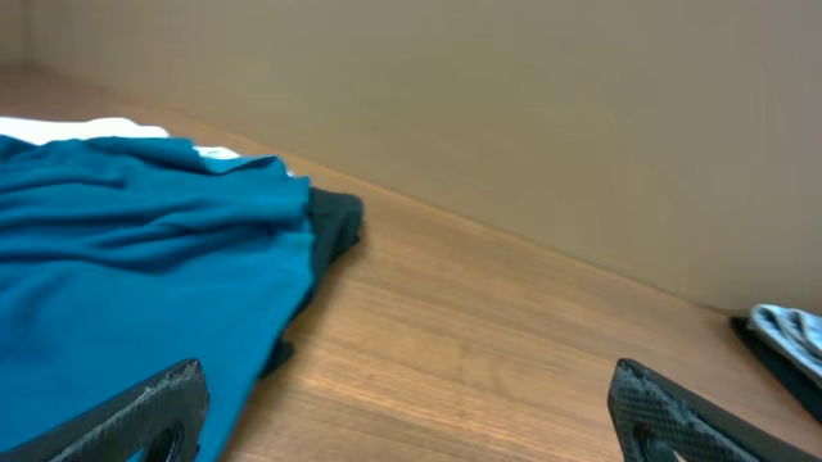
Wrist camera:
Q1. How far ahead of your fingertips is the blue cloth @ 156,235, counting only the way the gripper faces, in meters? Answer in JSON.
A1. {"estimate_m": 0.203}

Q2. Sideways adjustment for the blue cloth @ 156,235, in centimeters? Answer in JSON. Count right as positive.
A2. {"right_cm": -18.9}

